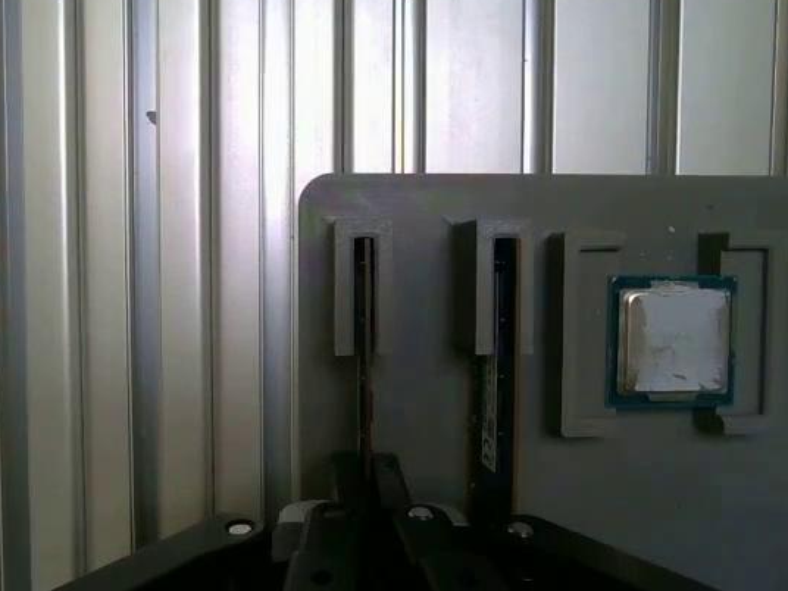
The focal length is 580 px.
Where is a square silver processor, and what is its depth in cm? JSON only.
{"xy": [672, 322], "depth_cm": 15.9}
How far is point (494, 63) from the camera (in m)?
0.174
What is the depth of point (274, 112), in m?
0.172
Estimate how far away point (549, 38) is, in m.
0.174
